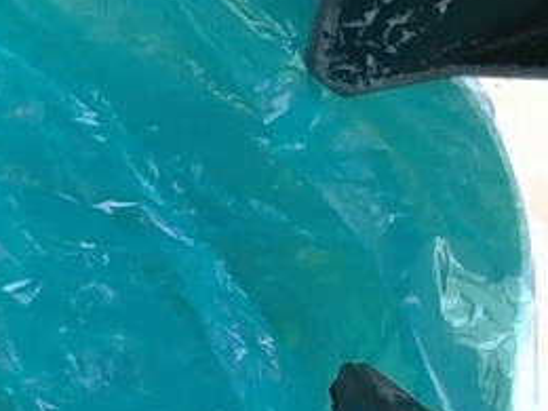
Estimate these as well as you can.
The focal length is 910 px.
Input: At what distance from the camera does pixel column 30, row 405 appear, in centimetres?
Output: Around 16.7 centimetres
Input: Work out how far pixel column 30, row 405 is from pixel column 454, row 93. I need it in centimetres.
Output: Around 9.7 centimetres
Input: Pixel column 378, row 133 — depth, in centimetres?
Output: Around 16.5 centimetres
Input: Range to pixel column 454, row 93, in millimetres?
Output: Around 168 millimetres
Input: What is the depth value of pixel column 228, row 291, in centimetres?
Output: Around 16.0 centimetres
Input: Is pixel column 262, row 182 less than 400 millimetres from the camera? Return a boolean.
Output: True
